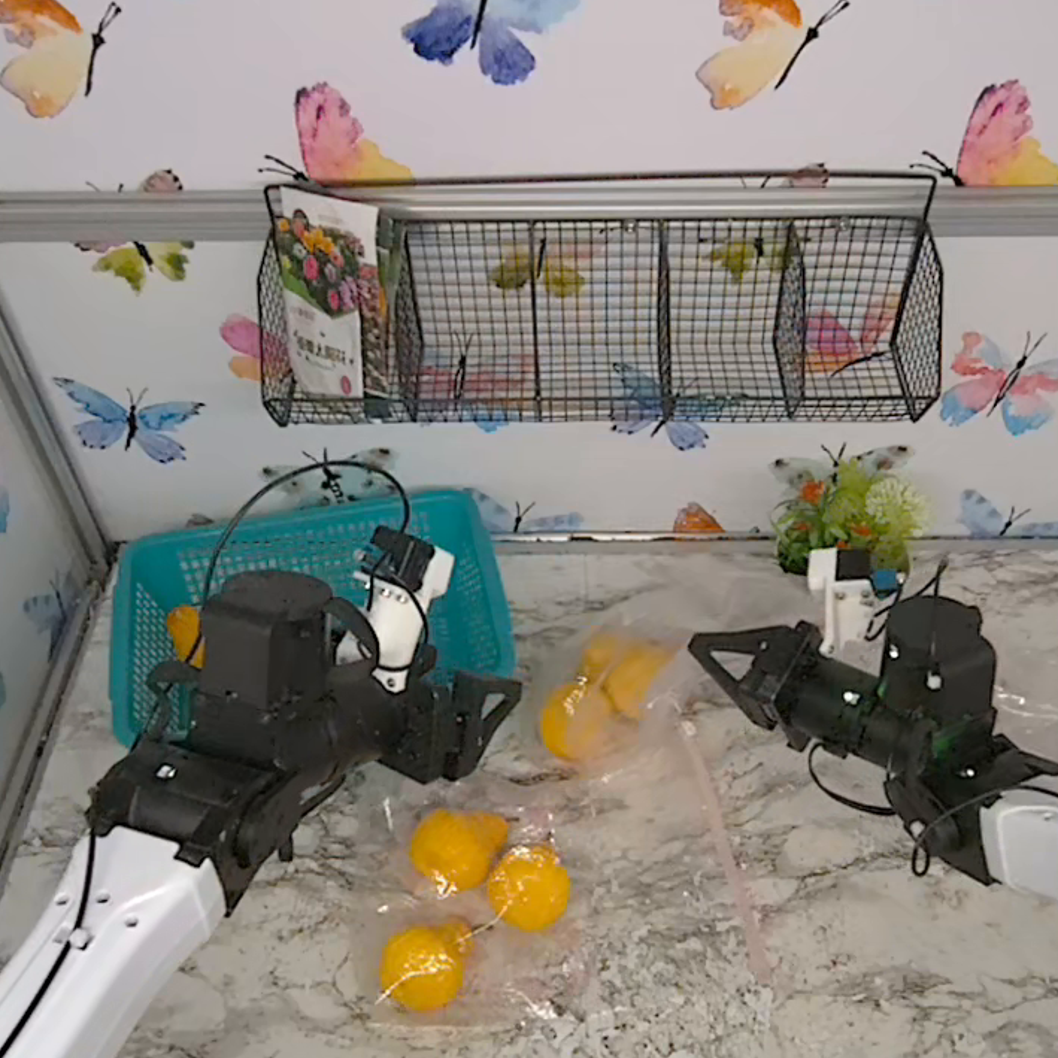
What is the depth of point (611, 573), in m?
1.214
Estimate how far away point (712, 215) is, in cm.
93.7
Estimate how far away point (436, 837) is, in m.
0.948
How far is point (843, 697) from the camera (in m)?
0.763
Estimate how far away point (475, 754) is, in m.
0.697
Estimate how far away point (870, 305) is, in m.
0.998
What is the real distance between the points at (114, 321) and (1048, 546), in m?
0.988
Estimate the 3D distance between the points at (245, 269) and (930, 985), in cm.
80.5
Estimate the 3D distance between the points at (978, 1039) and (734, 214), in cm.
69.9
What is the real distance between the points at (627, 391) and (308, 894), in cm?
56.9
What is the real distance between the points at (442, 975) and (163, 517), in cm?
65.2
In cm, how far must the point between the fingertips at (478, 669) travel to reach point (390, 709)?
11.2
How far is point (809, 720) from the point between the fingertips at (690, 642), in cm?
12.0
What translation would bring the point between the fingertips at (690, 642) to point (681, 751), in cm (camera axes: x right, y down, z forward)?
1.0, 9.8, 18.2
